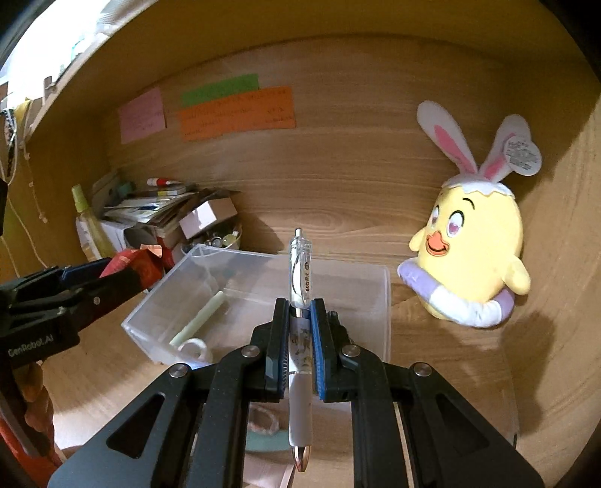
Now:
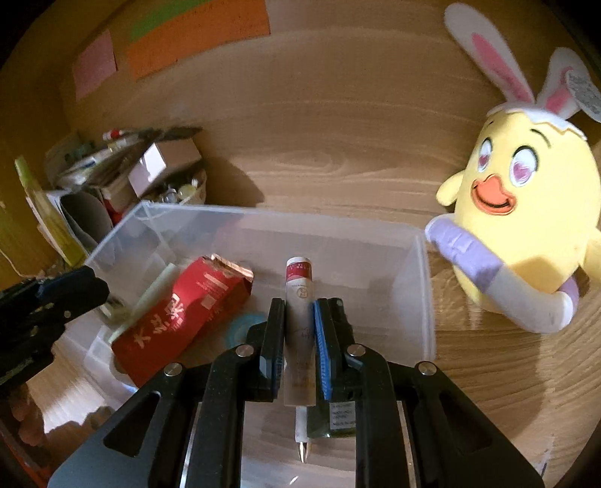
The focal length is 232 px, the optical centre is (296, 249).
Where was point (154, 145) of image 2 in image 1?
[207, 202]
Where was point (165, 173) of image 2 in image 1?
[213, 224]
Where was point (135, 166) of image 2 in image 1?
[187, 215]
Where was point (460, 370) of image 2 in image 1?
[423, 360]
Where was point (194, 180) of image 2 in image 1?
[235, 232]
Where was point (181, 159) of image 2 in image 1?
[224, 214]
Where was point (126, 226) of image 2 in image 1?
[185, 262]
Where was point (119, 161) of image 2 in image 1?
[175, 209]
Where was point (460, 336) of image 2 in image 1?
[423, 338]
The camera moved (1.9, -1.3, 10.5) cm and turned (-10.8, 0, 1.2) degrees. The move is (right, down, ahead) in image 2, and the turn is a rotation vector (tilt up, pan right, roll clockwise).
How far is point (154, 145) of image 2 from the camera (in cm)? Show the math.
Same point in image 1: (207, 202)
Lens distortion: too large to triangulate
Depth by eye ≈ 20.0 cm
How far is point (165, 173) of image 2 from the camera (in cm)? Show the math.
Same point in image 1: (213, 224)
Lens distortion: too large to triangulate
Depth by eye ≈ 22.5 cm
